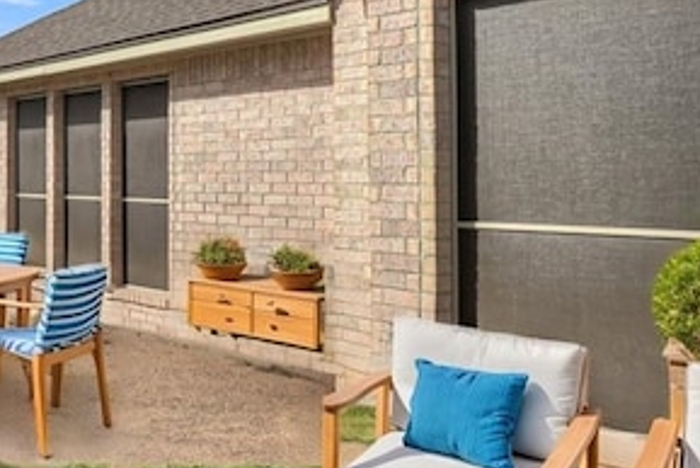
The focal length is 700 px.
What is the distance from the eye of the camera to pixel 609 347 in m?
4.40

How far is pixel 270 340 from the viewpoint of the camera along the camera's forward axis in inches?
258

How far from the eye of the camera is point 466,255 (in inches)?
190

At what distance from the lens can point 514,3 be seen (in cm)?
455

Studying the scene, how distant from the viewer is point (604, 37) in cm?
429

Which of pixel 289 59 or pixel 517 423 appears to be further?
pixel 289 59

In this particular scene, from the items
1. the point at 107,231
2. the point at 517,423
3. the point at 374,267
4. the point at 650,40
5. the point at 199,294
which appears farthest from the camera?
the point at 107,231

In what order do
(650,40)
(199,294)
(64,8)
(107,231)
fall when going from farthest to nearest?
(64,8)
(107,231)
(199,294)
(650,40)

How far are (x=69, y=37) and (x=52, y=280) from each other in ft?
17.7

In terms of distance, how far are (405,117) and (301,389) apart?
8.63 feet

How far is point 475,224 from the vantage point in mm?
4789

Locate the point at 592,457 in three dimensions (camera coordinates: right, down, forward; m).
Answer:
(0.99, 0.94, 3.34)

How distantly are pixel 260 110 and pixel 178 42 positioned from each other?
1.10m

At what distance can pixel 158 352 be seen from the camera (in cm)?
696

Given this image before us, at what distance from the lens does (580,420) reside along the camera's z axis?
10.6 feet

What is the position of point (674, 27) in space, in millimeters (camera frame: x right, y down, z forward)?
(1662, -1104, 4085)

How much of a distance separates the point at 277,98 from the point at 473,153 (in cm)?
270

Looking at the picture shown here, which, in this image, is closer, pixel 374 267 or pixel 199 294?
pixel 374 267

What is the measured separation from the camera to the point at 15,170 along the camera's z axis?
9.13 meters

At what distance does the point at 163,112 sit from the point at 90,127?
1277mm

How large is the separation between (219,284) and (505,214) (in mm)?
3020

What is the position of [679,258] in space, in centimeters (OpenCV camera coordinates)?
(145, 10, 359)
